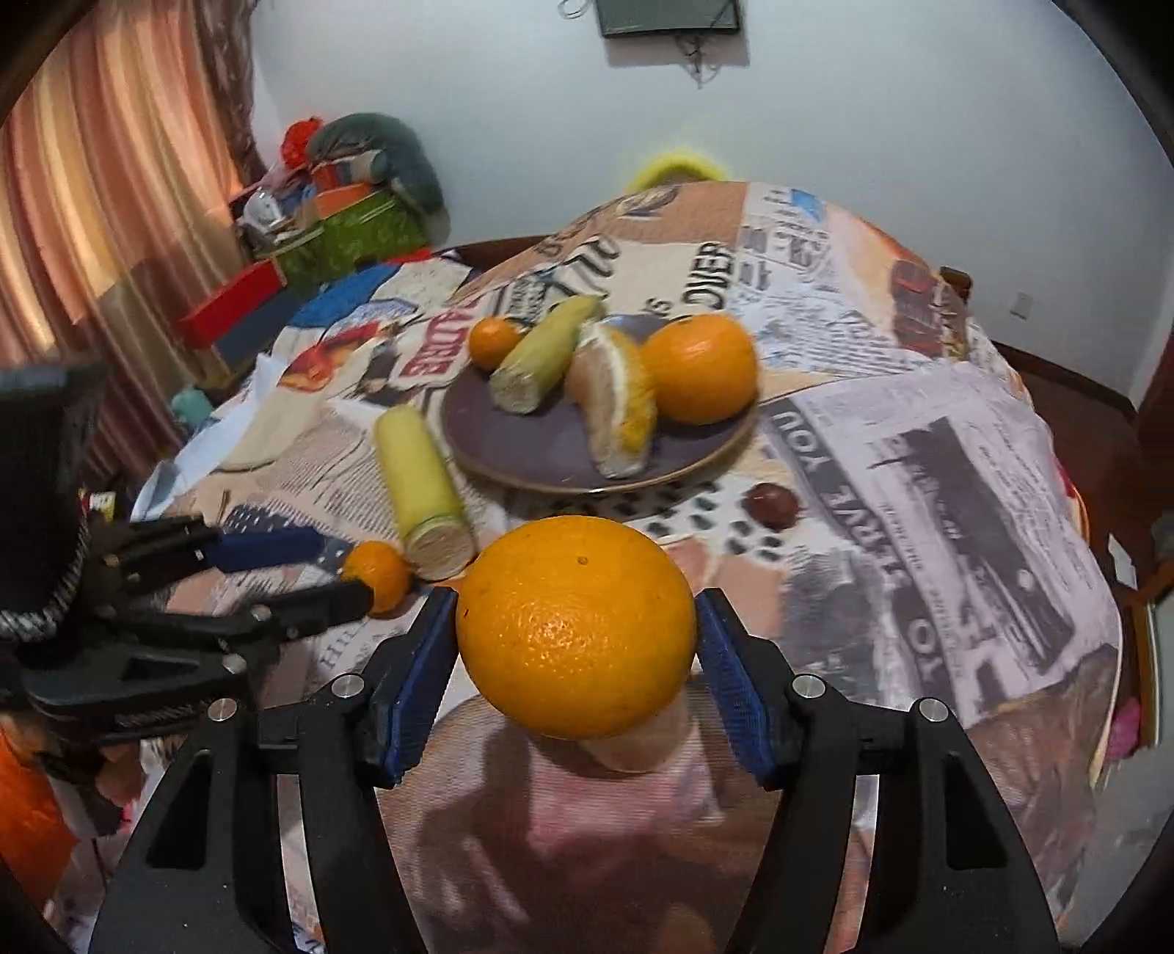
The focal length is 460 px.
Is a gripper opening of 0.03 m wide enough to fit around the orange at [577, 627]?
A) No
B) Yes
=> A
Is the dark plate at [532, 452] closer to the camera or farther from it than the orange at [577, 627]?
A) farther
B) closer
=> A
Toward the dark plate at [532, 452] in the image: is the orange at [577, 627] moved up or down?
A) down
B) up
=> B
